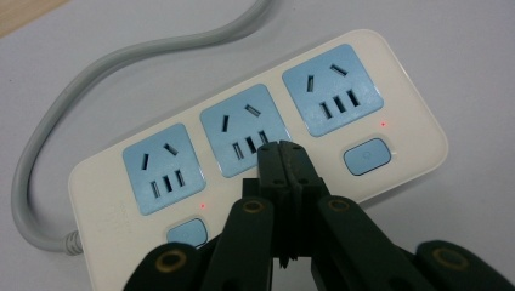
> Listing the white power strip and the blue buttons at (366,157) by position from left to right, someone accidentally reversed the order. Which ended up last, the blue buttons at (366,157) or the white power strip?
the white power strip
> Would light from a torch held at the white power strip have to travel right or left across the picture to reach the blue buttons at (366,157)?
right
